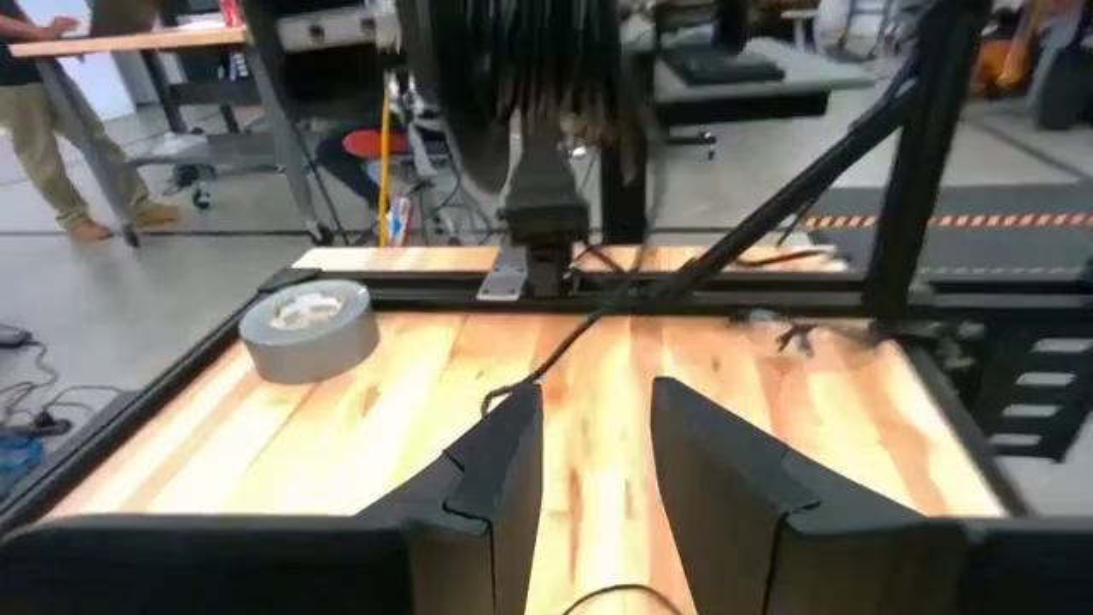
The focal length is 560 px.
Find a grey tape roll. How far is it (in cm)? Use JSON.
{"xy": [309, 332], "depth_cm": 56.3}
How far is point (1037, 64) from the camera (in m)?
3.821
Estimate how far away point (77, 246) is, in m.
2.861
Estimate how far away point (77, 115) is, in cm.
258.1
